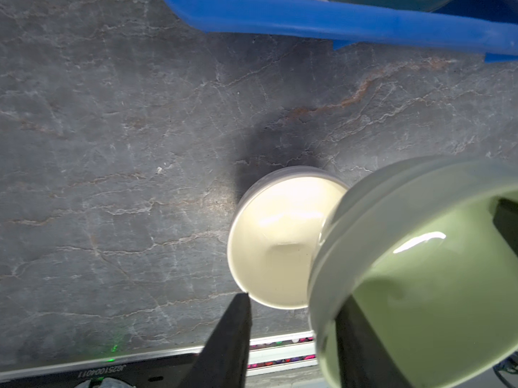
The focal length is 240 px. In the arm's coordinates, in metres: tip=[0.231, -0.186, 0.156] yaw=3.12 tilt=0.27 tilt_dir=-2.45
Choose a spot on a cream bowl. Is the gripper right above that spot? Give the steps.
Cream bowl: at (275, 241)
Going straight down, the gripper lands at: (253, 180)
Error right in the picture ~ 0.019 m
Error up in the picture ~ -0.064 m
Picture right, in the arm's axes = (cos(yaw), sin(yaw)) = (cos(3.12), sin(3.12)) = (-1.000, 0.022)
Picture up, in the arm's axes = (-sin(yaw), cos(yaw)) = (-0.022, -1.000)
Move = error right * picture right + error up * picture up = 0.019 * (-1.000, 0.022) + (-0.064) * (-0.022, -1.000) = (-0.018, 0.064) m
Goal = tip + move = (0.231, -0.186) + (-0.018, 0.064) = (0.213, -0.122) m
Distance to move = sqrt((-0.018)**2 + 0.064**2) = 0.066 m
Lined up (within 0.02 m)? 0.066 >= 0.02, so no
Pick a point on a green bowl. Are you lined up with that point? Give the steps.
Green bowl: at (442, 293)
Going straight down, the gripper lands at: (253, 180)
Error right in the picture ~ 0.094 m
Error up in the picture ~ -0.026 m
Picture right, in the arm's axes = (cos(yaw), sin(yaw)) = (cos(3.12), sin(3.12)) = (-1.000, 0.022)
Picture up, in the arm's axes = (-sin(yaw), cos(yaw)) = (-0.022, -1.000)
Move = error right * picture right + error up * picture up = 0.094 * (-1.000, 0.022) + (-0.026) * (-0.022, -1.000) = (-0.093, 0.028) m
Goal = tip + move = (0.231, -0.186) + (-0.093, 0.028) = (0.138, -0.158) m
Distance to move = sqrt((-0.093)**2 + 0.028**2) = 0.097 m
Lined up (within 0.02 m)? 0.097 >= 0.02, so no
